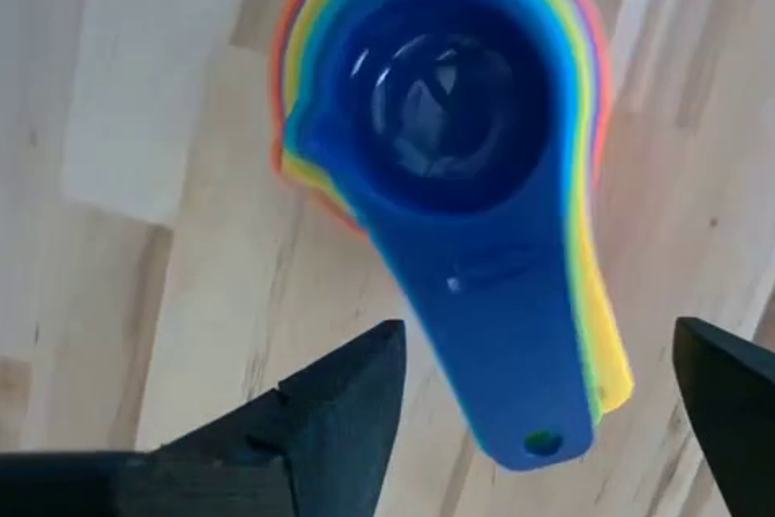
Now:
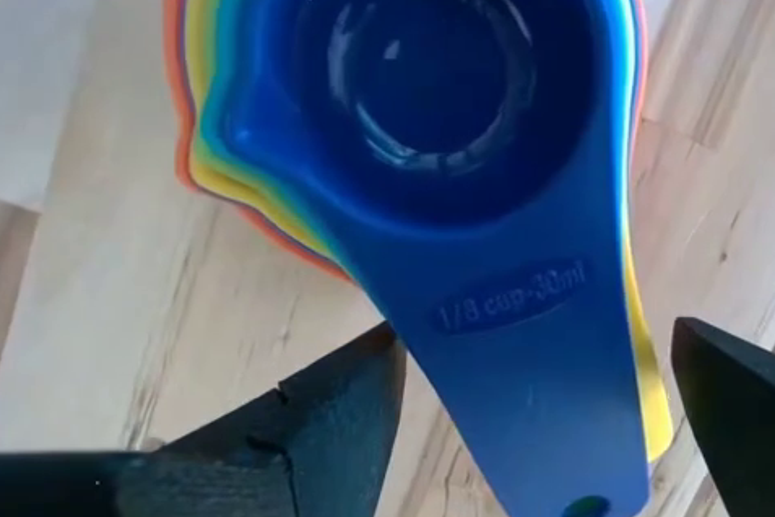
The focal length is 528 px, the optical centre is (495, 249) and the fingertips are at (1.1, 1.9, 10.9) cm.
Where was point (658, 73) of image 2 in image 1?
[641, 70]
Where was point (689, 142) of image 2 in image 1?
[673, 126]
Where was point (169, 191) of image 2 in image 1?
[264, 202]
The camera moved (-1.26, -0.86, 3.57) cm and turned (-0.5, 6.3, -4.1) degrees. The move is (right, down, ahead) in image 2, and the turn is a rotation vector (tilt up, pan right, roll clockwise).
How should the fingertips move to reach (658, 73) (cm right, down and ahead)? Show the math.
Match in image 1: (641, 70)
Lens distortion: small
Without the rotation = (641, 70) rotated by (0.5, -6.3, 4.1) degrees = (593, 78)
Disparity in x = 593 - 658 = -65 px
Pixels from centre = 593 - 495 = 98 px
Depth = (focal length * move right - pixels from centre * move ahead) / disparity = (528 * (-1.26) - 98 * 3.57) / (-65) = (-665.28 - 349.86) / (-65) = -1015.14 / (-65) = 15.6 cm
Right of the camera = (x - centre x) * depth / focal length = (658 - 495) * 15.6 / 528 = 4.8 cm
Down from the camera = (y - centre y) * depth / focal length = (73 - 249) * 15.6 / 528 = -5.2 cm
From the fingertips = (right, down, depth) - fingertips = (4.8, -5.2, 15.6) - (1.1, 1.9, 10.9) = (3.7, -7.1, 4.7) cm
Between the fingers? no
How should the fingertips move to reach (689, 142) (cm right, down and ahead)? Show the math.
Match in image 1: (673, 126)
Lens distortion: small
Without the rotation = (673, 126) rotated by (0.5, -6.3, 4.1) degrees = (619, 136)
Disparity in x = 619 - 689 = -70 px
Pixels from centre = 619 - 495 = 124 px
Depth = (focal length * move right - pixels from centre * move ahead) / disparity = (528 * (-1.26) - 124 * 3.57) / (-70) = (-665.28 - 442.68) / (-70) = -1107.96 / (-70) = 15.8 cm
Right of the camera = (x - centre x) * depth / focal length = (689 - 495) * 15.8 / 528 = 5.8 cm
Down from the camera = (y - centre y) * depth / focal length = (142 - 249) * 15.8 / 528 = -3.2 cm
From the fingertips = (right, down, depth) - fingertips = (5.8, -3.2, 15.8) - (1.1, 1.9, 10.9) = (4.7, -5.1, 4.9) cm
Between the fingers? no
